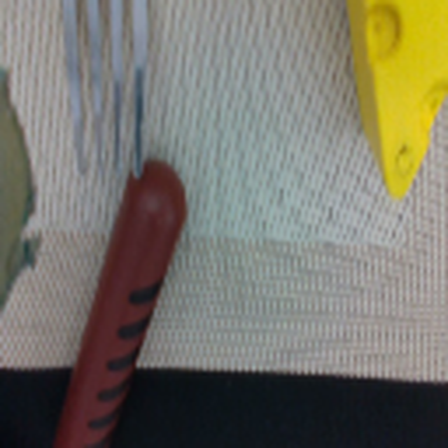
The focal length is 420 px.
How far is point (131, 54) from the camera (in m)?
0.126
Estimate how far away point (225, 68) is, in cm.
12.6
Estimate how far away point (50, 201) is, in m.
0.142
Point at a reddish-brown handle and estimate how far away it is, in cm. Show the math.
Pixel: (152, 211)
Opposite edges: (96, 301), (150, 317)
Size in the image = √((150 − 96)² + (317 − 301)²) = 56 px
True size ≈ 1.8 cm
Depth = focal length × true size / size in the image = 420 × 1.8 / 56 = 13.5 cm
